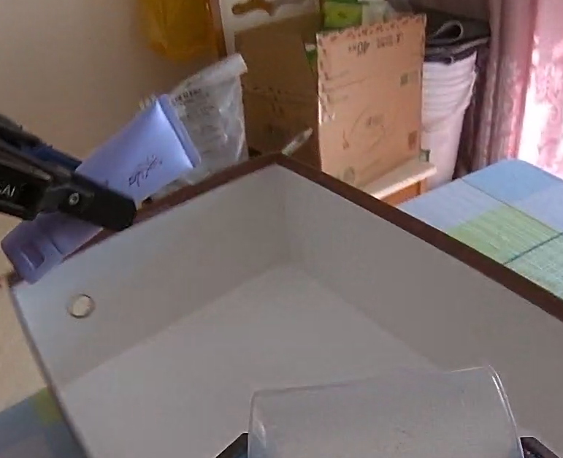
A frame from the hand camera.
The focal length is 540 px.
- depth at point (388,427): 0.117 m
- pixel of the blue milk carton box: blue milk carton box not found
